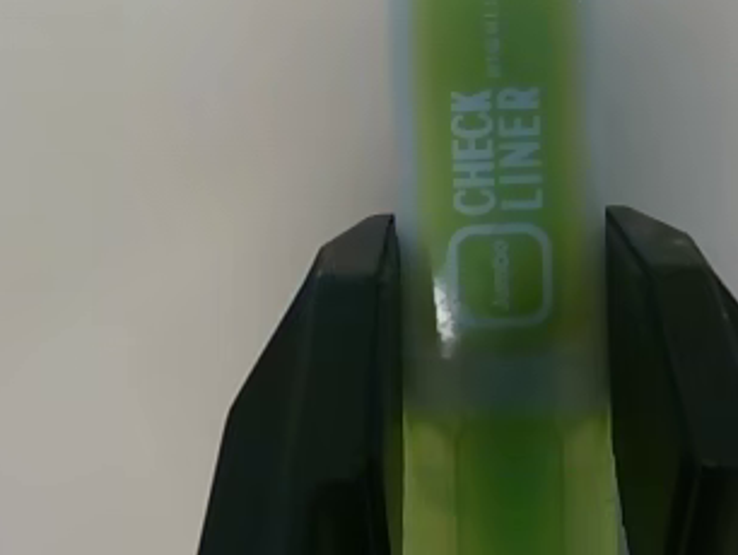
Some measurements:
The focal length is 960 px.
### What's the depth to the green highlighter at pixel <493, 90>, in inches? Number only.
4.3

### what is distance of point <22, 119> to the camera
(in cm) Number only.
21.2

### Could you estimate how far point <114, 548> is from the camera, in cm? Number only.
19.8

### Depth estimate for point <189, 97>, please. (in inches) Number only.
7.9

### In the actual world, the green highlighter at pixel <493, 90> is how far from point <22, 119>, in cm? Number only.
13.8

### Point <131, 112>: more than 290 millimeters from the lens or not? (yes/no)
No

